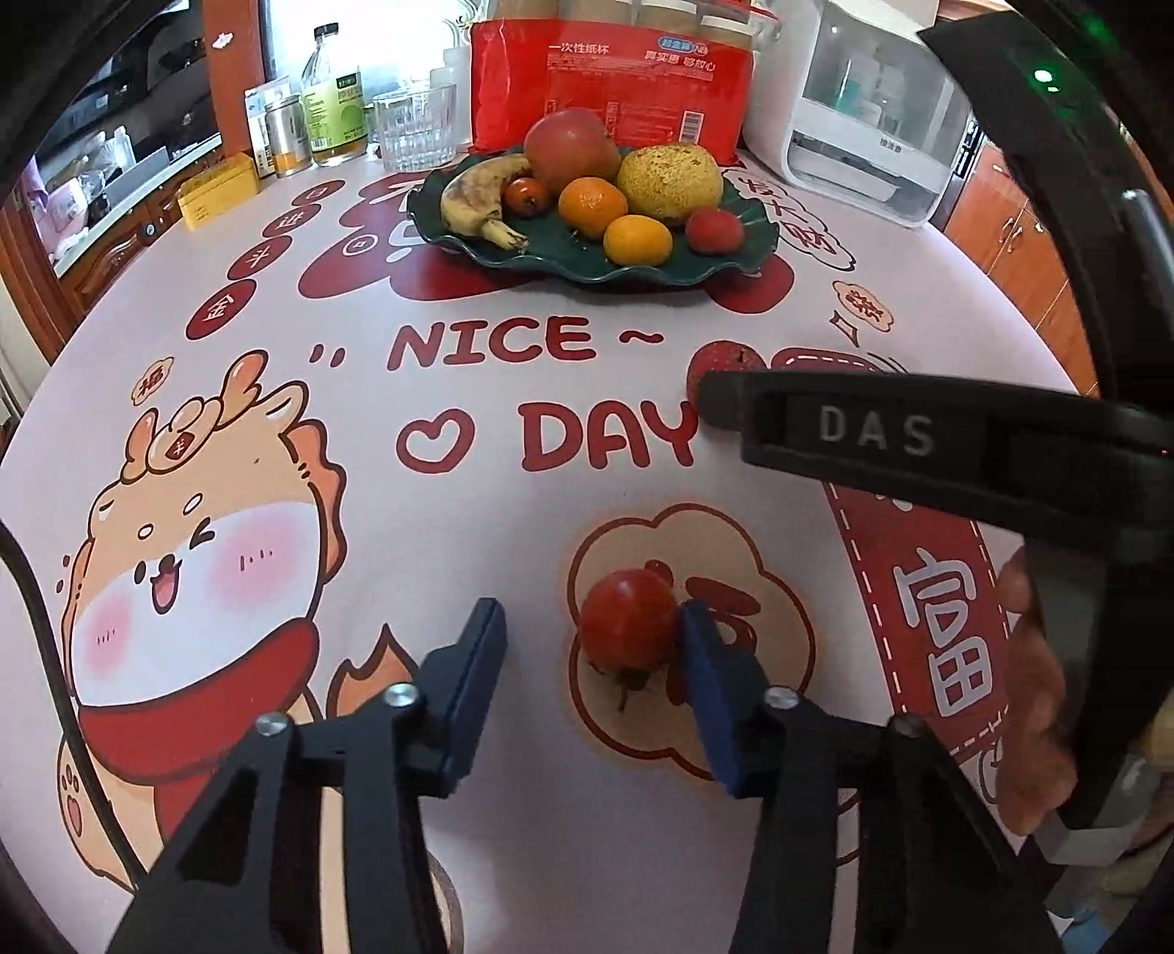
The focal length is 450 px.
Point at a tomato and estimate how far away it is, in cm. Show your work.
Position in the image: (627, 621)
Opposite edges: (624, 569), (630, 672)
Size in pixels = sqrt((630 - 624)**2 + (672 - 569)**2) = 103 px
Physical size ~ 2.7 cm
Depth = focal length * physical size / size in pixels = 450 * 2.7 / 103 = 11.8 cm
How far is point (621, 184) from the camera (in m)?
0.23
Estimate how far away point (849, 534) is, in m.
0.15
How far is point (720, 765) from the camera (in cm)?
7.0
